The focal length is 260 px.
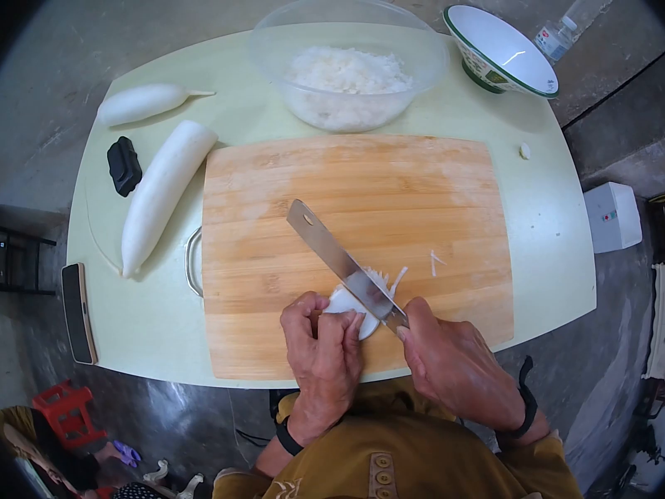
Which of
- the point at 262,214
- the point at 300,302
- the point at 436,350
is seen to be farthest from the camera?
the point at 262,214

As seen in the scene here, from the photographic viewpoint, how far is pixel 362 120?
0.28 meters

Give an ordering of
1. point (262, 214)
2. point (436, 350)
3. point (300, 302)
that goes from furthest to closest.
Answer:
point (262, 214) → point (300, 302) → point (436, 350)

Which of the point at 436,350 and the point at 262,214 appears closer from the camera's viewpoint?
the point at 436,350

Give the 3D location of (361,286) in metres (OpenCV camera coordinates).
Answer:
(0.029, 0.037, 0.253)

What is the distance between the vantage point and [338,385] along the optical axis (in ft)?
0.65

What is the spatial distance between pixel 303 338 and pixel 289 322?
1.8 cm

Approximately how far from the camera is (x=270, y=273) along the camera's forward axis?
266 mm

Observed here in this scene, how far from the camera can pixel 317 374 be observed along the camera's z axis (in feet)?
0.63

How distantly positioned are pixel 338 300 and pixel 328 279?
0.03 meters

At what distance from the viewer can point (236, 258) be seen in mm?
267

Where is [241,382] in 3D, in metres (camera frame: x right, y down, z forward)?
(-0.110, 0.158, 0.263)

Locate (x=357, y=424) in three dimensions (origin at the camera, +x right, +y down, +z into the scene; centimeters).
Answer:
(2.4, 18.3, 22.2)

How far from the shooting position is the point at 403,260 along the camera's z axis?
0.27m

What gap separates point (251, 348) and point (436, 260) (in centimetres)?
22.8

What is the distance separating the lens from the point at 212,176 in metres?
0.28

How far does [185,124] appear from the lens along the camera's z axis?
0.816 ft

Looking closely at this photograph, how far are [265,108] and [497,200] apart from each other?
34.0 cm

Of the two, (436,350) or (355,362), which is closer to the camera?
(436,350)

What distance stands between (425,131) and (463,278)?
20.4 cm

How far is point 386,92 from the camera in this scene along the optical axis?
27.2 cm

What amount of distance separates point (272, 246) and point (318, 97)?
0.613 ft
